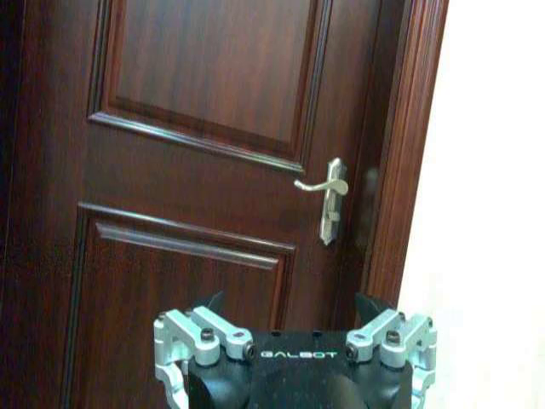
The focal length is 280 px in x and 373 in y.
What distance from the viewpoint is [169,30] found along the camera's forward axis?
22.74 inches

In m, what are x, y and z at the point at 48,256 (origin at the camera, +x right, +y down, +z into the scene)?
(-0.465, 0.080, 0.566)

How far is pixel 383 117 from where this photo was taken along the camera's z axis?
599mm

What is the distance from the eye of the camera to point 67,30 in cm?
54.2

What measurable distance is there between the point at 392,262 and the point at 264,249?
27.6cm

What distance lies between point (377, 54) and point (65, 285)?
77.4 cm

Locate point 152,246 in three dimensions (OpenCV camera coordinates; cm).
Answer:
(-26.6, 6.7, 59.7)

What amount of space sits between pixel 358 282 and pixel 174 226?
1.347 feet

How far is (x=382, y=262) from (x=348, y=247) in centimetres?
9.3

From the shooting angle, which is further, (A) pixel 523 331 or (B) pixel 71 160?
(A) pixel 523 331

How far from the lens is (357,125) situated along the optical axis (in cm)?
65.8

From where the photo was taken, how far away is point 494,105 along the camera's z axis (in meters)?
0.59

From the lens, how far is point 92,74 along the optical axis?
55.7cm

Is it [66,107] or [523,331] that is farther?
[523,331]

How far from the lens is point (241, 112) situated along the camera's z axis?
2.009 feet

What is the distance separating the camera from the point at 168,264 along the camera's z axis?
60.4 centimetres

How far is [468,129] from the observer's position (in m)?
0.58

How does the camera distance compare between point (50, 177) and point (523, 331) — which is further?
point (523, 331)

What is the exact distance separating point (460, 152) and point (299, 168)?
33.9cm

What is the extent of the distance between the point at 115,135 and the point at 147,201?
0.12 meters

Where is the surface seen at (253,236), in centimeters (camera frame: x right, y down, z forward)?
(-5.3, 5.3, 63.2)
